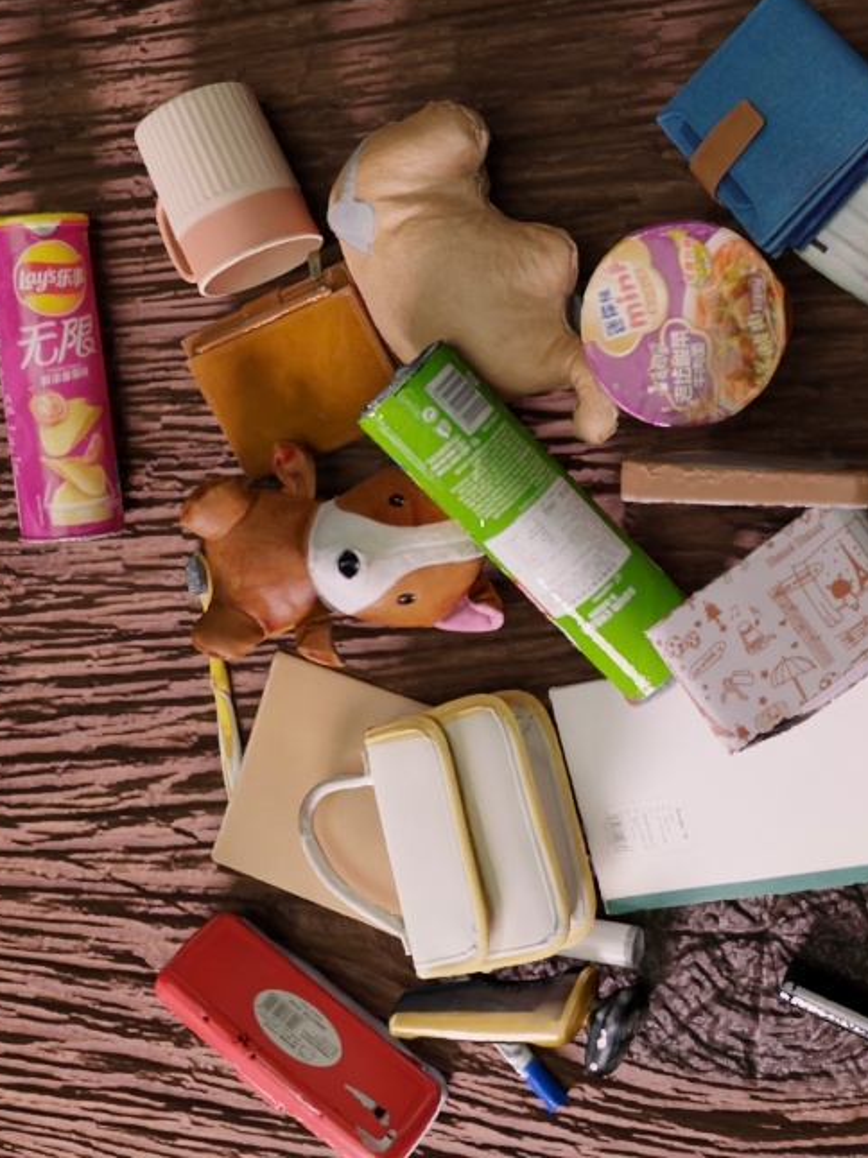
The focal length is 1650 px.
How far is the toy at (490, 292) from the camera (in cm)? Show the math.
Edges: (369, 134), (600, 444)
True span across the line of sight ~ 22.6 cm
Apparent span = sqrt((600 - 369)**2 + (444 - 134)**2) = 387 px
Distance = focal length * true span / apparent span = 1650 * 22.6 / 387 = 96.4 cm
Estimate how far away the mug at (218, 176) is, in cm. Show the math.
Edges: (177, 96), (264, 284)
True span across the line of sight ~ 12.9 cm
Apparent span = sqrt((264 - 177)**2 + (284 - 96)**2) = 207 px
Distance = focal length * true span / apparent span = 1650 * 12.9 / 207 = 102.8 cm
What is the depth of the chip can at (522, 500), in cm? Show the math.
Edges: (386, 386), (673, 680)
True span across the line of sight ~ 23.6 cm
Apparent span = sqrt((673 - 386)**2 + (680 - 386)**2) = 411 px
Distance = focal length * true span / apparent span = 1650 * 23.6 / 411 = 94.7 cm
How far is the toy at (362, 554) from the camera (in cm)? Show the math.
Edges: (191, 581), (493, 581)
True span across the line of sight ~ 18.4 cm
Apparent span = 493 - 191 = 302 px
Distance = focal length * true span / apparent span = 1650 * 18.4 / 302 = 100.5 cm
